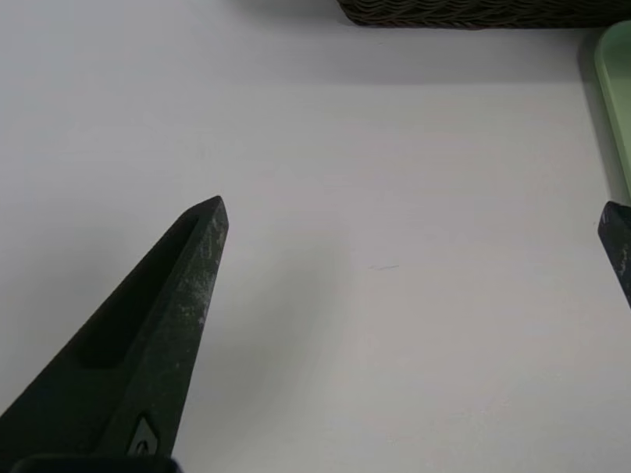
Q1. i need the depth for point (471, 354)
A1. 25.9 cm

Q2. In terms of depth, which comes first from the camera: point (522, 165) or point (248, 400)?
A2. point (248, 400)

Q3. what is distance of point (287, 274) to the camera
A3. 28.4 cm

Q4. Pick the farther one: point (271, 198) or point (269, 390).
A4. point (271, 198)

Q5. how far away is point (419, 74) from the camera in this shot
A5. 33.1 cm

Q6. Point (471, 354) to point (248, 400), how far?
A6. 11.7 cm

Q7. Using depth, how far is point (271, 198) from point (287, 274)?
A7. 4.8 cm

